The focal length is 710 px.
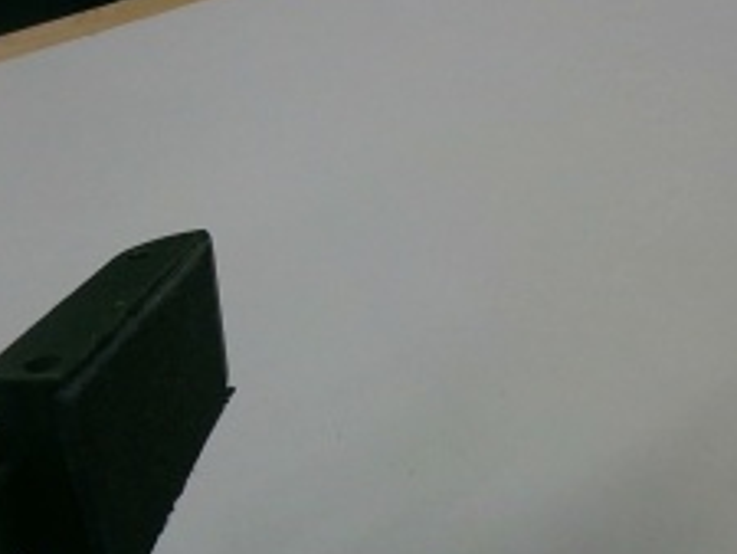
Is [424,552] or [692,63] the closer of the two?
[424,552]

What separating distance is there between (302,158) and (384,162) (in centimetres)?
3.7

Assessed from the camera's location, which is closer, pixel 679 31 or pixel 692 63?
pixel 692 63

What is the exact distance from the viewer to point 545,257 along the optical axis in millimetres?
246

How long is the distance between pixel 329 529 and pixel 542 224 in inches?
5.38

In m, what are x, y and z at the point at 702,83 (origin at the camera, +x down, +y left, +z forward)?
(-0.090, -0.155, 0.318)

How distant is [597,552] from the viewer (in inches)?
6.44

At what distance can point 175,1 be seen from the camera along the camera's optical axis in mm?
490

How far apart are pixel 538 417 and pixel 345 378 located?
0.196ft

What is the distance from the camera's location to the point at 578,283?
0.764ft

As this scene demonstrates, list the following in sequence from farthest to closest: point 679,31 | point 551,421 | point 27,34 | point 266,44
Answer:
1. point 27,34
2. point 266,44
3. point 679,31
4. point 551,421

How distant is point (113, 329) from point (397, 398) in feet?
0.445

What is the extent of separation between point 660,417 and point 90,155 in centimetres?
27.9

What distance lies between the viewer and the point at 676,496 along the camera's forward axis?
0.171 metres

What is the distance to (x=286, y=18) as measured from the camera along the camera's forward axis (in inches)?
17.41

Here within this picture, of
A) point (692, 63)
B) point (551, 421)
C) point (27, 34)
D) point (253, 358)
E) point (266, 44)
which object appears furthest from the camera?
point (27, 34)

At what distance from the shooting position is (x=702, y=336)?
20.7cm

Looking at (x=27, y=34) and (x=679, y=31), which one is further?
(x=27, y=34)

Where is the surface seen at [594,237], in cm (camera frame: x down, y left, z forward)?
(-1.4, -8.1, 25.0)

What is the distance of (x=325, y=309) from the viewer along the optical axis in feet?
0.798

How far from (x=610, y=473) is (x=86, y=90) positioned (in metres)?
0.344

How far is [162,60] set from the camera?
0.419m

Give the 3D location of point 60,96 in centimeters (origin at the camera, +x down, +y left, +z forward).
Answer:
(-9.6, 16.3, 40.2)
